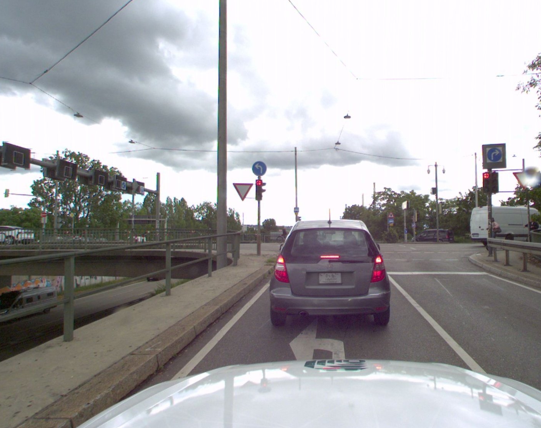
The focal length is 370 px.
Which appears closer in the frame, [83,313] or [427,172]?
[427,172]

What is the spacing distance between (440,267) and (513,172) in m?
5.92

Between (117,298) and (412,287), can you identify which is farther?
(117,298)

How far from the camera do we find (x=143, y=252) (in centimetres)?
1798

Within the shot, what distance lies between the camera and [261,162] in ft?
51.9

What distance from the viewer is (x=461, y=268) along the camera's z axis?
11.4 m

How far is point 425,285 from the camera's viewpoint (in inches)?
329

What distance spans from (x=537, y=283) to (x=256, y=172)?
1098 cm

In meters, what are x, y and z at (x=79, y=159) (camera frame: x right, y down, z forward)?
(-38.67, -11.20, 85.56)

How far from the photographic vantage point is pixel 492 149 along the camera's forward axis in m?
14.0

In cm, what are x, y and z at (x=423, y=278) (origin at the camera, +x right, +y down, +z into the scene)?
(417, 172, 950)

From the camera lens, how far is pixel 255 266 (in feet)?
38.1

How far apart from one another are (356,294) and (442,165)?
26.1 metres

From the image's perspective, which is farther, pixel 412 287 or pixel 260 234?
pixel 260 234

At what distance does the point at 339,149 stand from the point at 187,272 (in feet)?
73.6

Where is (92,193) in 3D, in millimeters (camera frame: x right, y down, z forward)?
(-34475, -4056, 81357)

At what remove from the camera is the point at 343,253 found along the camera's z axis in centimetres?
540

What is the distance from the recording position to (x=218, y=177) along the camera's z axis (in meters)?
12.2

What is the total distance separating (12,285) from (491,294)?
1975 inches

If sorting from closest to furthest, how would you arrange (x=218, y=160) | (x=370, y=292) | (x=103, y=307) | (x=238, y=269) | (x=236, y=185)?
(x=370, y=292) → (x=238, y=269) → (x=218, y=160) → (x=236, y=185) → (x=103, y=307)

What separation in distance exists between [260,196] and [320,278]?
419 inches

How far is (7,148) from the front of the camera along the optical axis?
80.6 ft

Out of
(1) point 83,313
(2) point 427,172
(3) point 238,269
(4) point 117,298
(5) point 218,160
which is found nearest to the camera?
(3) point 238,269
